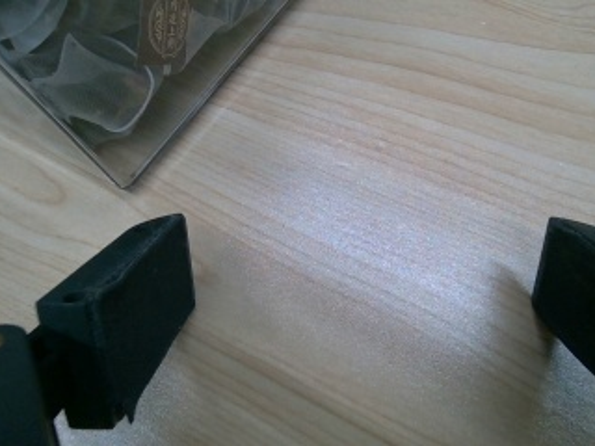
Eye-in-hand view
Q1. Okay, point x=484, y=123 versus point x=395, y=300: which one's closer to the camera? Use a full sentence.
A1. Comparing point x=484, y=123 and point x=395, y=300, the smaller distance from the camera belongs to point x=395, y=300.

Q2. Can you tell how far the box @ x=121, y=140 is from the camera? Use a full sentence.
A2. Along the camera's viewing axis, the box @ x=121, y=140 is 110 millimeters out.

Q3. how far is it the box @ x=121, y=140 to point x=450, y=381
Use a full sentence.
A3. Measured point to point, the box @ x=121, y=140 and point x=450, y=381 are 101 millimeters apart.

